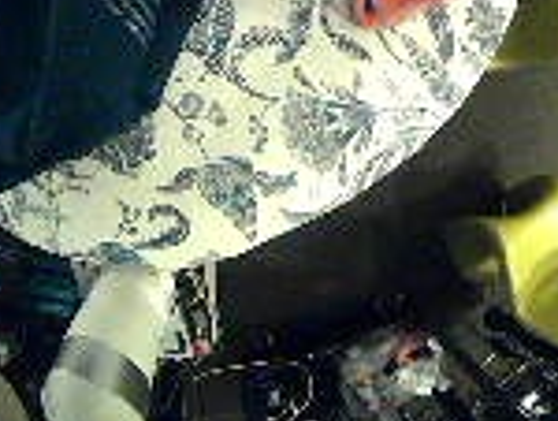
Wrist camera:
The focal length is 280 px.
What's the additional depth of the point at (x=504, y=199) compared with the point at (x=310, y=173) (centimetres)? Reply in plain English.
I'd say 100.5 cm.
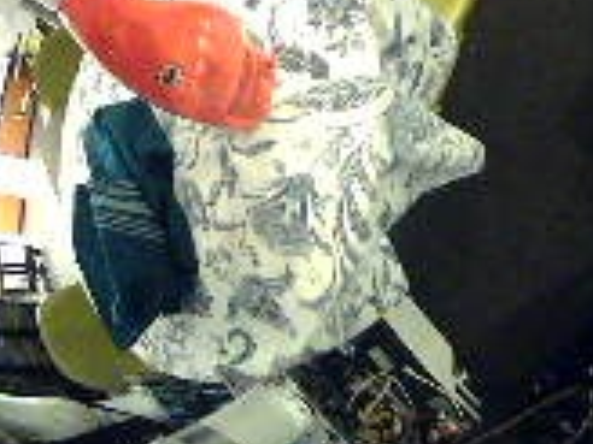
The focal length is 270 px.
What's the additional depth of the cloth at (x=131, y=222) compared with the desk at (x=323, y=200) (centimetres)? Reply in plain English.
I'd say 6.2 cm.
